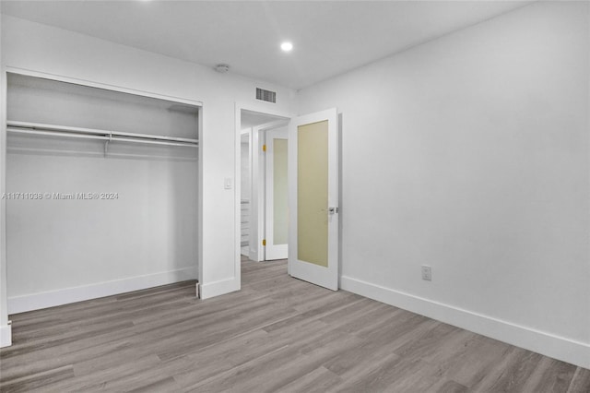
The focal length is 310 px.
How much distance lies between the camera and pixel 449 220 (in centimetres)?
281

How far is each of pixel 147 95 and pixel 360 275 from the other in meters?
2.99

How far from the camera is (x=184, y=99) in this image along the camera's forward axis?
3.35 m

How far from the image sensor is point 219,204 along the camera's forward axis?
3.61m

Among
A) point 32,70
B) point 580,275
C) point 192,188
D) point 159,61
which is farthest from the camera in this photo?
point 192,188

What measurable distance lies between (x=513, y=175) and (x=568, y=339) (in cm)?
121

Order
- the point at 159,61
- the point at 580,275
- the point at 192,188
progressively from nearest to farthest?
the point at 580,275 < the point at 159,61 < the point at 192,188

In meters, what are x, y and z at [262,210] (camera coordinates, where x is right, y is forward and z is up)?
(-0.56, 5.25, -0.24)

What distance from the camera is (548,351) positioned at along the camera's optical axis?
224 centimetres

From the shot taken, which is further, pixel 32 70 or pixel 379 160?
pixel 379 160

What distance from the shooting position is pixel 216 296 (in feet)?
11.5

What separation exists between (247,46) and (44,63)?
1725 millimetres

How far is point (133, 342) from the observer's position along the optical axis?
244cm

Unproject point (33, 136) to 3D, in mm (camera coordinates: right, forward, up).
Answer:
(-2545, 3014, 588)

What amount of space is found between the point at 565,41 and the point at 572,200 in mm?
1115

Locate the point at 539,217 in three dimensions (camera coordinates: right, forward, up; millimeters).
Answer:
(1815, 2295, -154)

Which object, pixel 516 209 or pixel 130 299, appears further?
pixel 130 299

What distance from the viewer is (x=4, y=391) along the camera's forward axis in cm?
183

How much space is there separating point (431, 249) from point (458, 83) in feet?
4.98

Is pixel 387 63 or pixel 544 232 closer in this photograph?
pixel 544 232

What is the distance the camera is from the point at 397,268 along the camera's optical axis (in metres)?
3.21

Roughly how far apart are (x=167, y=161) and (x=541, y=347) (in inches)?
162

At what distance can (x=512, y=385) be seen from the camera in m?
1.92
